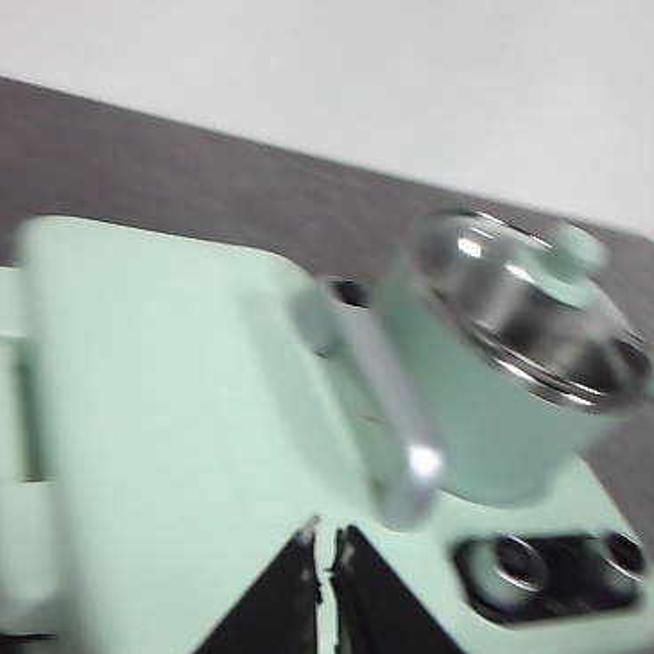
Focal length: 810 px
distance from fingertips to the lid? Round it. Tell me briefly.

That's about 34cm.

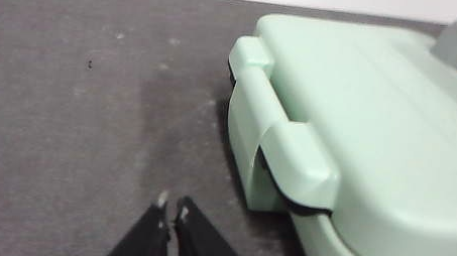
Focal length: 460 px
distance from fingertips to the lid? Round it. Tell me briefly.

That's about 20cm.

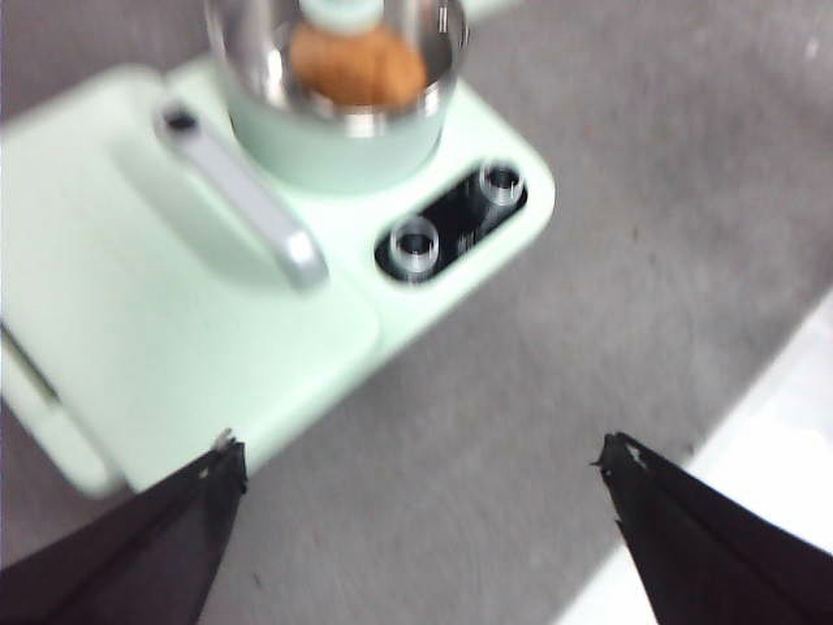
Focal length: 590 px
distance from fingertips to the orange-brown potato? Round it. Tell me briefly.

That's about 30cm.

